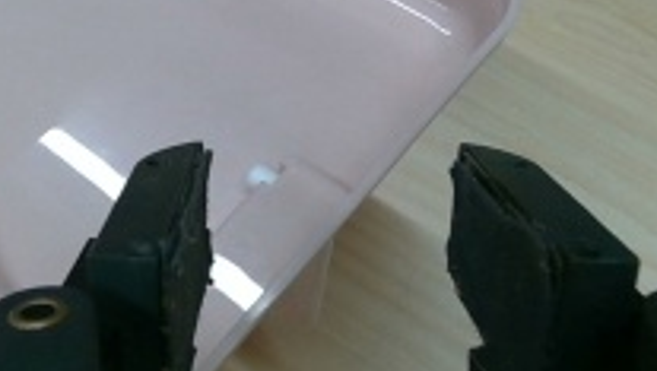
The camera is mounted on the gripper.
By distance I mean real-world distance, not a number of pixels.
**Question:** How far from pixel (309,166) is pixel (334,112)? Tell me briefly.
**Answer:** Straight line: 0.022 m.

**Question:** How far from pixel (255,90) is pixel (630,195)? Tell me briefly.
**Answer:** Straight line: 0.151 m.

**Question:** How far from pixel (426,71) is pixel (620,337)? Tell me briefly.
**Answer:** Straight line: 0.104 m.

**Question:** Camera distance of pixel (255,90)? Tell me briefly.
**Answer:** The camera is 0.170 m from pixel (255,90).

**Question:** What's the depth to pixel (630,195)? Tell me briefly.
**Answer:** Looks like 0.252 m.

